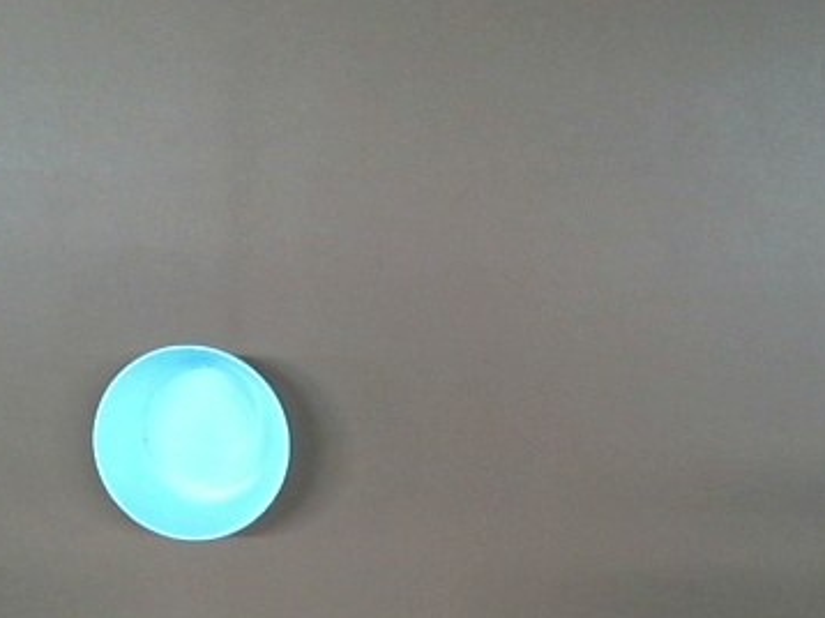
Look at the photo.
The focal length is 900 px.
Input: Let me know whether the blue bowl exceeds 26 centimetres in width. Yes or no?
Output: no
